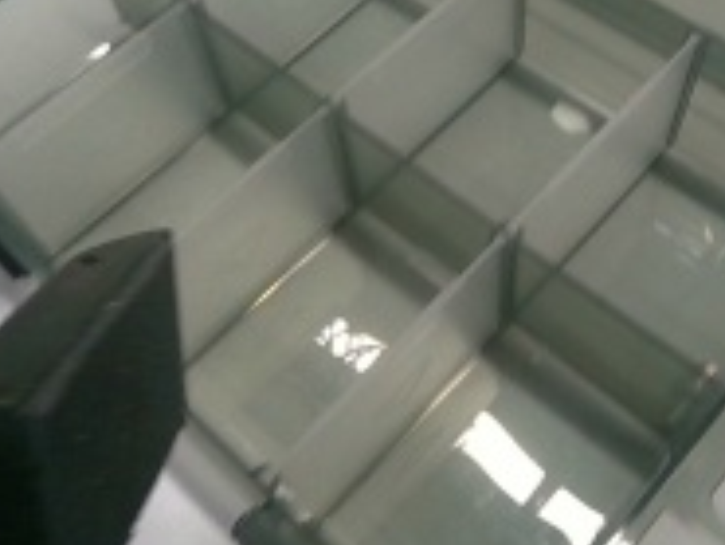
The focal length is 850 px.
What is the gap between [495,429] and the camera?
0.602 feet

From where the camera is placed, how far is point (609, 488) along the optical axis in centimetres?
17.5

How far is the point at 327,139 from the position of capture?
185 mm

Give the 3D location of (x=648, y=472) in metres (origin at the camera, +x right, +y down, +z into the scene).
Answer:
(0.060, 0.041, 0.175)

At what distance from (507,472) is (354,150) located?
7.6 cm

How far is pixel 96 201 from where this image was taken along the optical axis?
21.6 centimetres

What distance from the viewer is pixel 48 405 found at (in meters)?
0.066

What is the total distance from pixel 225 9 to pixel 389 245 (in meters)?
0.070

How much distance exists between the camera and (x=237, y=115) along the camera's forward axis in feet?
0.756

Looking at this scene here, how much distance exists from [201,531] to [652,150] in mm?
134

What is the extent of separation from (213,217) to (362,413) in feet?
0.162

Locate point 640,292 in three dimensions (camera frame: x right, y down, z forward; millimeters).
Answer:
(64, 4, 194)

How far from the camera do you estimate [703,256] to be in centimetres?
19.6

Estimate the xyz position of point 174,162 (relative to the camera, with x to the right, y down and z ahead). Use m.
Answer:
(-0.049, -0.029, 0.228)

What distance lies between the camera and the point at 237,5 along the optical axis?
8.33 inches

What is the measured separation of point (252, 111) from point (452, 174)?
0.179 ft

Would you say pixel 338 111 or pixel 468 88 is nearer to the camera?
pixel 338 111

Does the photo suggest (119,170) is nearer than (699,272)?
No

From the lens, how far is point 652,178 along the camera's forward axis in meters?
0.206

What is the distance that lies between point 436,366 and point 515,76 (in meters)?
0.092

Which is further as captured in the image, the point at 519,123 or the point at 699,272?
the point at 519,123
